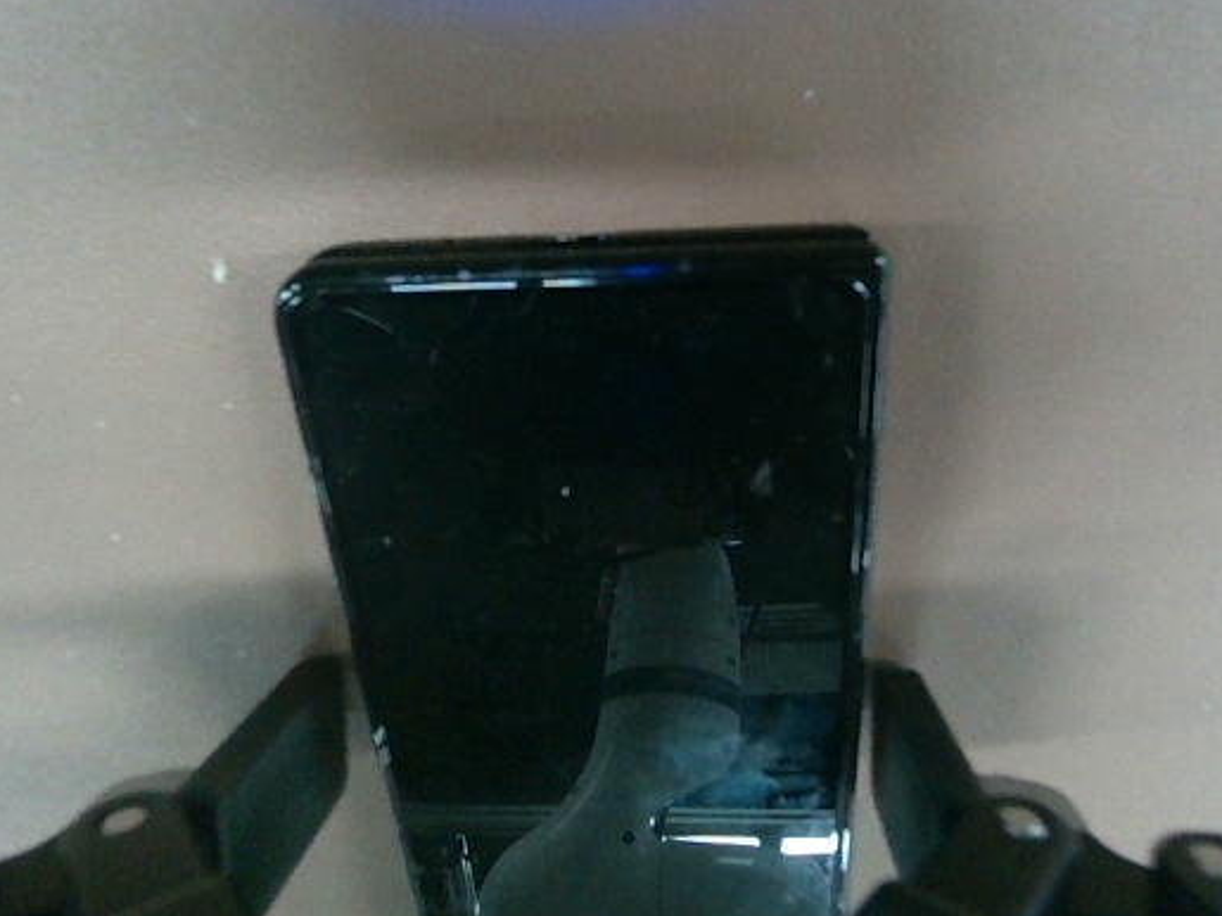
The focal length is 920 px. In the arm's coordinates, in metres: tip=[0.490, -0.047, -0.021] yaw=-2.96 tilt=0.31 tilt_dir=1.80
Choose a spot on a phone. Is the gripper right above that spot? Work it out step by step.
Phone: pixel (592, 449)
Where the gripper would land: (619, 691)
Offset right in the picture ≈ 0.000 m
Offset up in the picture ≈ 0.064 m
Picture right, in the arm's axes = (cos(yaw), sin(yaw)) = (cos(-2.96), sin(-2.96)) = (-0.984, -0.181)
Picture up, in the arm's axes = (-sin(yaw), cos(yaw)) = (0.181, -0.984)
Move = offset right * picture right + offset up * picture up = 0.000 * (-0.984, -0.181) + 0.064 * (0.181, -0.984) = (0.012, -0.063) m
Target = tip + move = (0.490, -0.047) + (0.012, -0.063) = (0.502, -0.110) m
Length of the move = sqrt(0.012^2 + (-0.063)^2) = 0.064 m
Lined up (within 0.02 m)? 0.064 >= 0.02, so no
